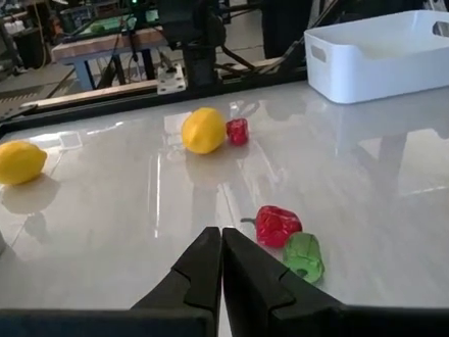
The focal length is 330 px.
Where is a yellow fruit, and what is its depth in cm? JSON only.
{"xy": [14, 161], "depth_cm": 39.0}
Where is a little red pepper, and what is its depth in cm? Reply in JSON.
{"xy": [278, 224], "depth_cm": 24.5}
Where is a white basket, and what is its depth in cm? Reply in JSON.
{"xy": [359, 51], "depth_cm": 40.3}
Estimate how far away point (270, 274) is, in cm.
7.2
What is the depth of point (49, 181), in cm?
40.4
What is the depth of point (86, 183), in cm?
38.7
